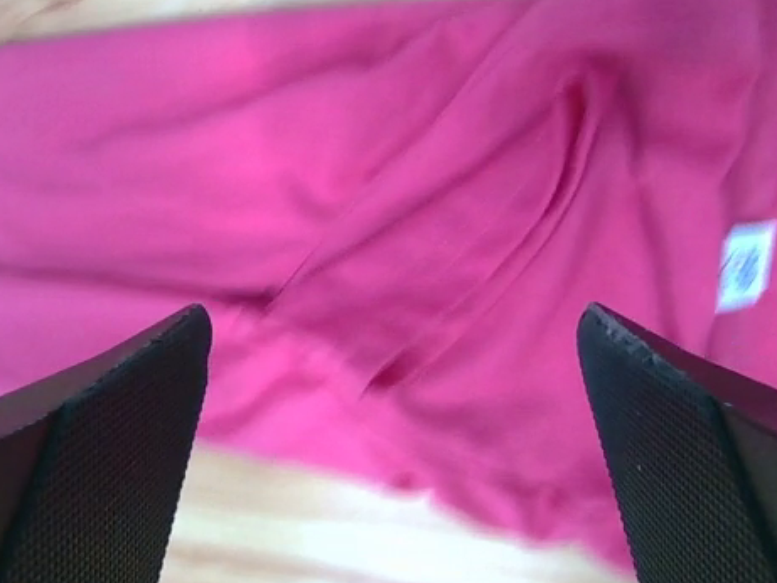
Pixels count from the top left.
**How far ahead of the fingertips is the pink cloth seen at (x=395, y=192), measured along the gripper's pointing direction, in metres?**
0.092 metres.

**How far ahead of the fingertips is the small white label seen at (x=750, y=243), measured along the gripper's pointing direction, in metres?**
0.057 metres.

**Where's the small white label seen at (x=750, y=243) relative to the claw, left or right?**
Right.

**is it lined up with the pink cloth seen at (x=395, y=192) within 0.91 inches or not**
No

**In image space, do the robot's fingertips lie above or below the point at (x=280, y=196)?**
Below.

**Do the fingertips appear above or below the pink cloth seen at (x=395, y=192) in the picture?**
Below.

